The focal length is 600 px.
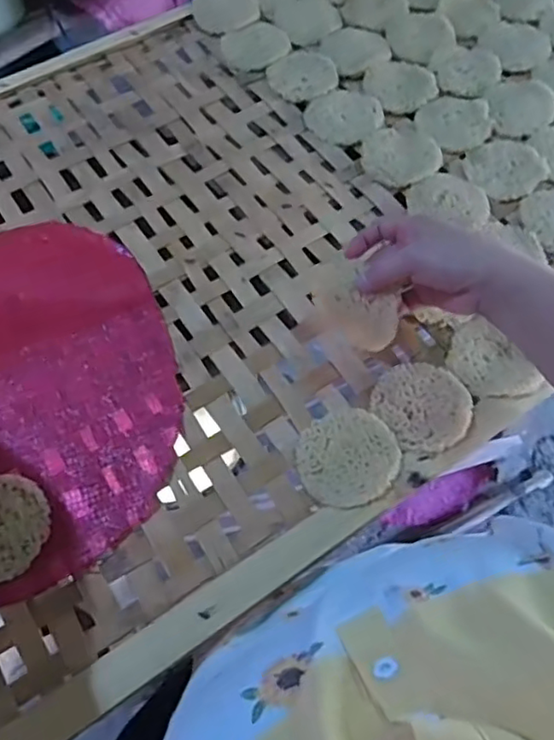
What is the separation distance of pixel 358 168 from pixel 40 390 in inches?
14.68

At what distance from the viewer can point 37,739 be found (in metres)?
0.394

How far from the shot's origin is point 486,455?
1.223 metres

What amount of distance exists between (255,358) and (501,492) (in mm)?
1059

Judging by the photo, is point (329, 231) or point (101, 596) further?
point (329, 231)

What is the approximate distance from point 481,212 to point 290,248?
18.6 centimetres

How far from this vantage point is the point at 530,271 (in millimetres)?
400

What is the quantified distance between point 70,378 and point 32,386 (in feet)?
0.101

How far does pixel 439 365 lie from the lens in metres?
0.515

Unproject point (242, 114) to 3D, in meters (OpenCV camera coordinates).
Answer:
(-0.038, -0.278, 0.652)

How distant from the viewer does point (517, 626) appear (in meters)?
0.263

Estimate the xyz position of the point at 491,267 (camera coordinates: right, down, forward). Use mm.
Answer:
(146, -70, 410)

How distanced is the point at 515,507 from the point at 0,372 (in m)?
1.214

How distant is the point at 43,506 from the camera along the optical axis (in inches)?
18.01

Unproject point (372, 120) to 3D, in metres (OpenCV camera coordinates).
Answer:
(0.101, -0.265, 0.634)

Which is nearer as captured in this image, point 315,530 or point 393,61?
point 315,530

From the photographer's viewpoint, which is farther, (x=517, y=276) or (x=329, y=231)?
(x=329, y=231)

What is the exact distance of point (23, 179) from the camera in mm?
615

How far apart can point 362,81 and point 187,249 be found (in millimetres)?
287

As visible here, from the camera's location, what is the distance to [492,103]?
63.5 centimetres

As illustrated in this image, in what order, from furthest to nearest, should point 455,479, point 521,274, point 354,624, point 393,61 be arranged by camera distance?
1. point 455,479
2. point 393,61
3. point 521,274
4. point 354,624

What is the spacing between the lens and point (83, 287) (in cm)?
54.4

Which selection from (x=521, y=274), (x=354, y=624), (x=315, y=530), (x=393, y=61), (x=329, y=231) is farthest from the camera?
(x=393, y=61)
